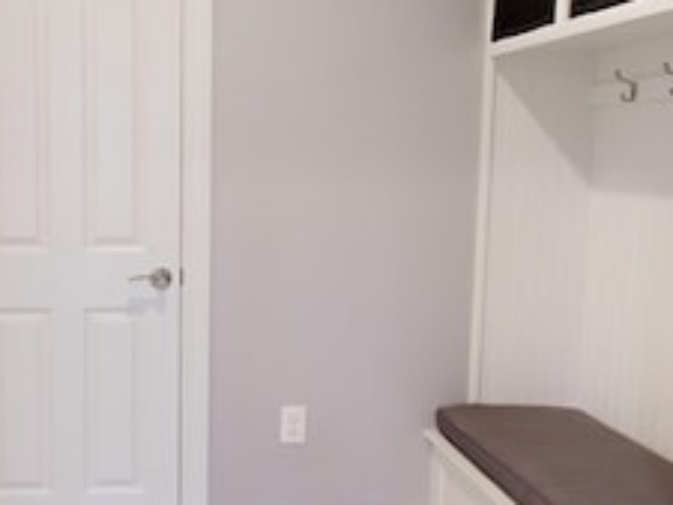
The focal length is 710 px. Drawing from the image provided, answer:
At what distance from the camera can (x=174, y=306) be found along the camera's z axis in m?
2.13

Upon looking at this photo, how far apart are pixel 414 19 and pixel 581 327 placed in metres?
1.08

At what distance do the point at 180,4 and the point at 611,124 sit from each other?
131 centimetres

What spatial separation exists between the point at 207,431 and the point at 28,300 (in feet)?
2.28

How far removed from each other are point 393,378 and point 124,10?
141 cm

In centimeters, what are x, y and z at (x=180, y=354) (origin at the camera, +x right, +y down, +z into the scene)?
(-50, 31, 216)

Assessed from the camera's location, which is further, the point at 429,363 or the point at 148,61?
the point at 429,363

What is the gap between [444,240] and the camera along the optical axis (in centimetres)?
237

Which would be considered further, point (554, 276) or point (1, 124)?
point (554, 276)

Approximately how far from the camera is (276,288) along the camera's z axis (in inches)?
88.0

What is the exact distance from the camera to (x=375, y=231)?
90.5 inches

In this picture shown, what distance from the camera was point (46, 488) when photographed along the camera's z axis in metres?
2.09

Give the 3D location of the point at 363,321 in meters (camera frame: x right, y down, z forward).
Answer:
(0.05, 0.21, 2.33)

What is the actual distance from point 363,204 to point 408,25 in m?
0.56

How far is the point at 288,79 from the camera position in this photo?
2150 millimetres

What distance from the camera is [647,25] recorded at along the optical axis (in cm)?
184

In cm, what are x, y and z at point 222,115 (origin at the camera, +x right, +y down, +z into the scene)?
(-36, -41, 210)

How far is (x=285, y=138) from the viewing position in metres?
2.17

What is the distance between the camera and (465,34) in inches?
90.3

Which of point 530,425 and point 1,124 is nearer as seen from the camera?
point 1,124

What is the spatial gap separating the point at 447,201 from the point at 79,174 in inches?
44.8
